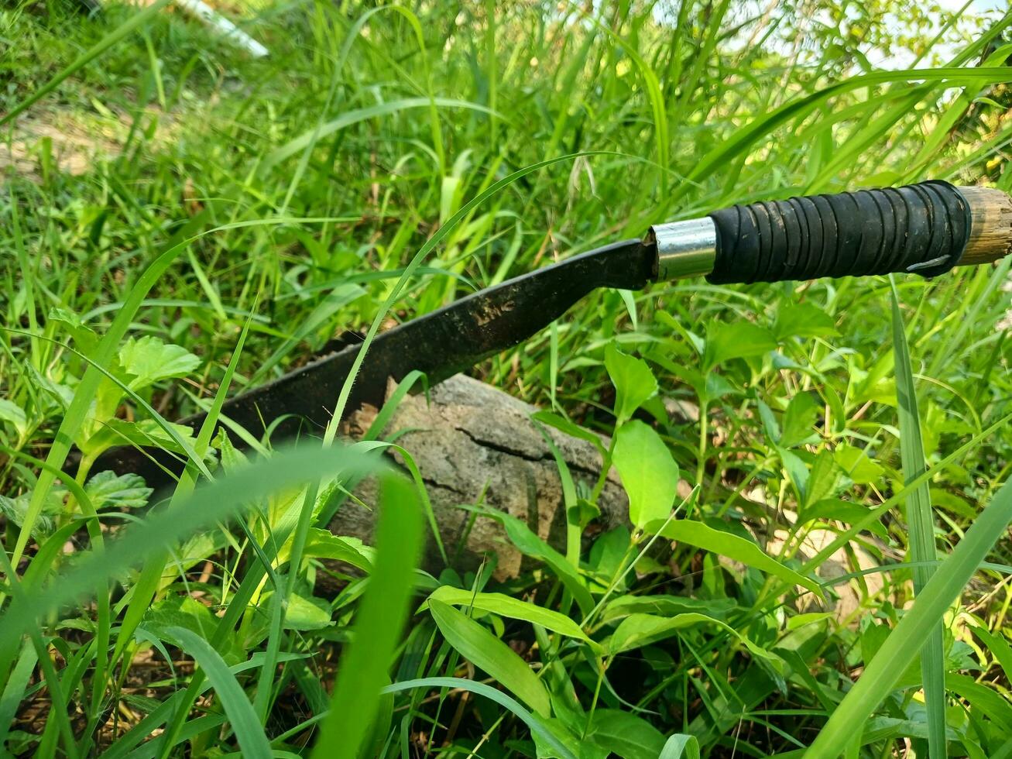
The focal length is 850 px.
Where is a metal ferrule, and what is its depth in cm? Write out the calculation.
Pixel: (684, 248)
Edges: (656, 257), (715, 236)
Size in pixels = sqrt((715 - 656)^2 + (257 - 236)^2) = 63 px
Real size: about 2.6 cm
Depth = focal length * real size / size in pixels = 850 * 2.6 / 63 = 35.1 cm
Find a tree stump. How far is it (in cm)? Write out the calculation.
Pixel: (484, 472)
Edges: (348, 432), (627, 501)
Size in pixels = sqrt((627 - 348)^2 + (501 - 432)^2) = 287 px
Real size: about 13.1 cm
Depth = focal length * real size / size in pixels = 850 * 13.1 / 287 = 38.8 cm
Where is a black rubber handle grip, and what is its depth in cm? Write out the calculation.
Pixel: (842, 234)
Edges: (717, 248), (969, 221)
Size in pixels = sqrt((969 - 717)^2 + (248 - 221)^2) = 253 px
Real size: about 10.8 cm
Depth = focal length * real size / size in pixels = 850 * 10.8 / 253 = 36.3 cm
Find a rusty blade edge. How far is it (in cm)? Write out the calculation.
Pixel: (409, 353)
Edges: (70, 467), (653, 252)
Size in pixels = sqrt((653 - 70)^2 + (467 - 252)^2) = 621 px
Real size: about 27.1 cm
Depth = focal length * real size / size in pixels = 850 * 27.1 / 621 = 37.1 cm
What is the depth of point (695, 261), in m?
0.358
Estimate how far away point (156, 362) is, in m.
0.298
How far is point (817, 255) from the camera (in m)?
0.363
